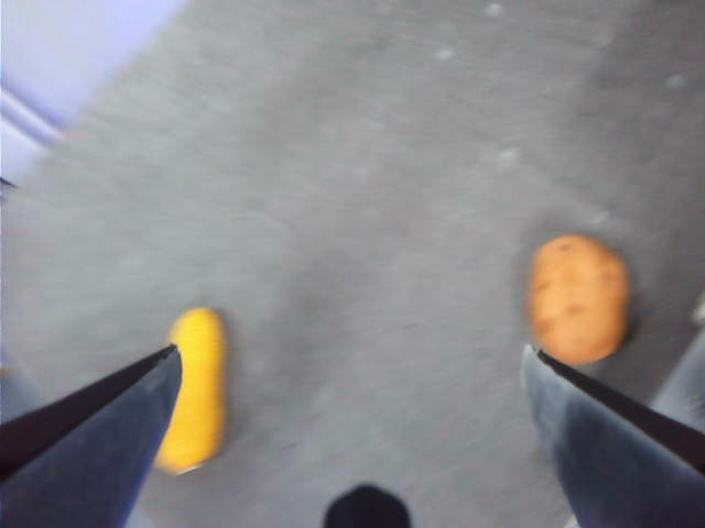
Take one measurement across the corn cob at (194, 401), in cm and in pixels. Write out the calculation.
Actual size ≈ 13.7 cm
Endpoints: (187, 470), (205, 308)
Size in pixels = √((205 - 187)² + (470 - 308)²) = 163 px
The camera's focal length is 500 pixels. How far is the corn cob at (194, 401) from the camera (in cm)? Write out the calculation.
Depth = focal length · actual size / size in pixels = 500 · 13.7 / 163 = 42.0 cm
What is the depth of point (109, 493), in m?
0.097
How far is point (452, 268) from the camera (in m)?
0.416
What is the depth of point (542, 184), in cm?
42.0
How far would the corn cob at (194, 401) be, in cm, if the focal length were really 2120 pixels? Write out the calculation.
Depth = focal length · actual size / size in pixels = 2120 · 13.7 / 163 = 178.2 cm
